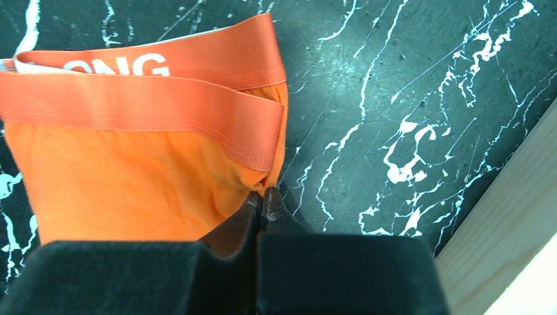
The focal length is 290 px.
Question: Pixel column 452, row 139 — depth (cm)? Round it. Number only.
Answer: 17

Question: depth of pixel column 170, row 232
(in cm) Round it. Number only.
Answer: 18

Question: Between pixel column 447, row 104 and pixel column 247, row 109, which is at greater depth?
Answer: pixel column 447, row 104

